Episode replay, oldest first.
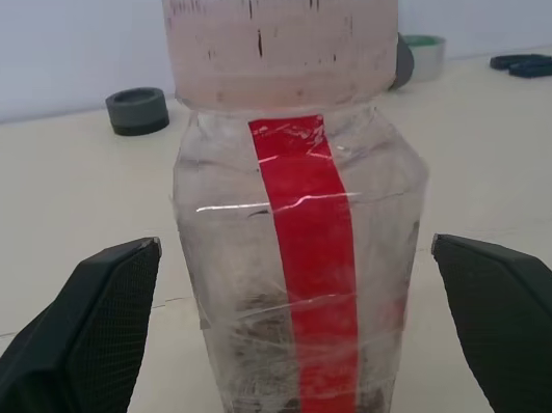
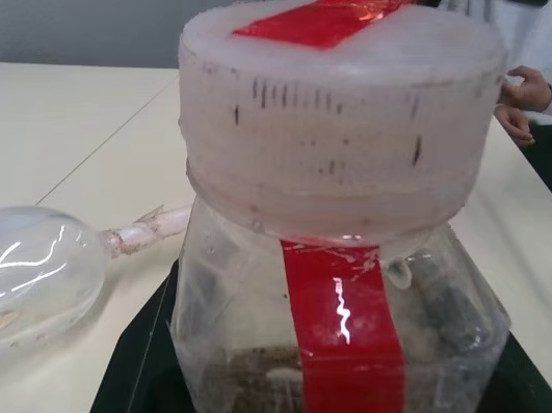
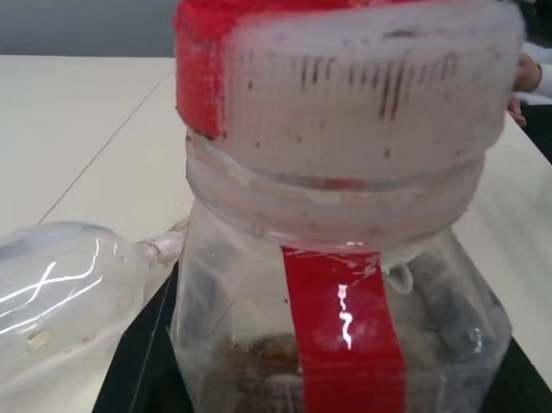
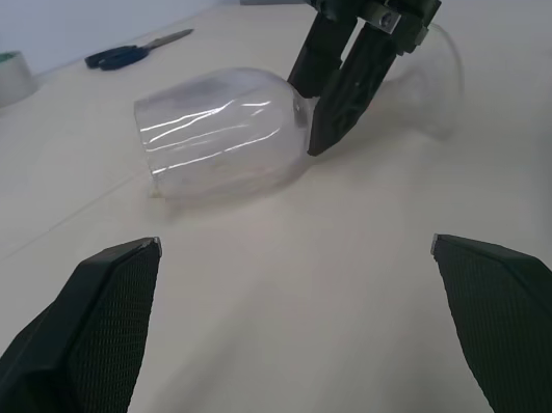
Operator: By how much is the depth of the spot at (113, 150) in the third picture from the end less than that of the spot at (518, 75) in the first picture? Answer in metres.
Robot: 0.174 meters
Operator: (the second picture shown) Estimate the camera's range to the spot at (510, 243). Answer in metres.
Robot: ~0.257 meters
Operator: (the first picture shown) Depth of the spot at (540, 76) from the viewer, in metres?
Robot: ~0.536 meters
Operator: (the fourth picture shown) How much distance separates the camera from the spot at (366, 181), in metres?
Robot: ~0.241 meters
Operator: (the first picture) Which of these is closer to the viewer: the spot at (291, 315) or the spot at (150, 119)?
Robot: The spot at (291, 315)
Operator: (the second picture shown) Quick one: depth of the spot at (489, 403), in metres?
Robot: ~0.062 meters
